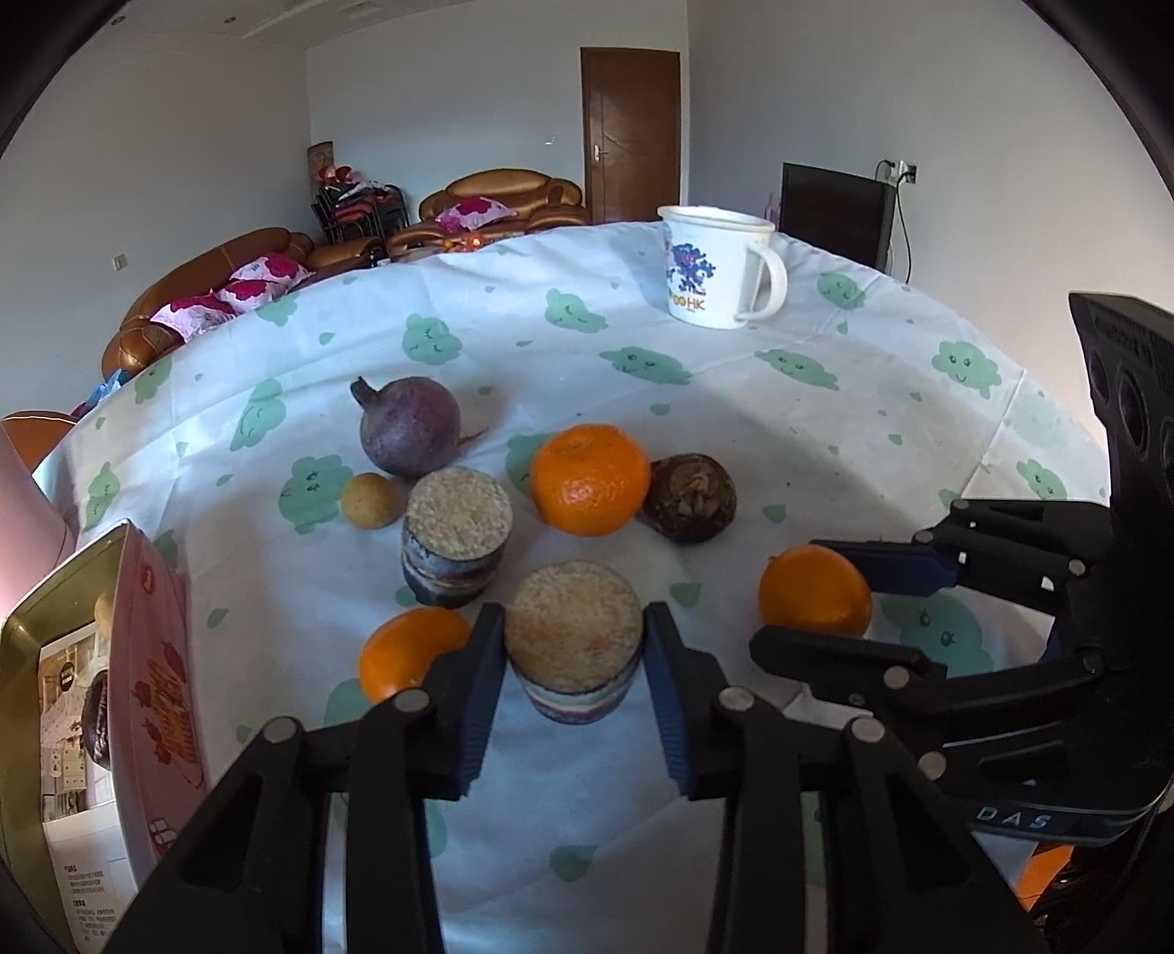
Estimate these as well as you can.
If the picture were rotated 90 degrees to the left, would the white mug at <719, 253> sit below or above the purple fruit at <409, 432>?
above
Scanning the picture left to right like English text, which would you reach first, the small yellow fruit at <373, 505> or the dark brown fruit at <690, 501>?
the small yellow fruit
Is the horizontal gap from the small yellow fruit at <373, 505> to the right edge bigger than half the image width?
yes
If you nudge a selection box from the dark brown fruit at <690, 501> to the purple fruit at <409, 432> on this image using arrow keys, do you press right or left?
left
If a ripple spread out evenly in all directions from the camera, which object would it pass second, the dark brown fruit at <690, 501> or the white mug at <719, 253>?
the white mug
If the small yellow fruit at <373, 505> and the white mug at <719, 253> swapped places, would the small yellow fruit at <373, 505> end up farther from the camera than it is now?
yes
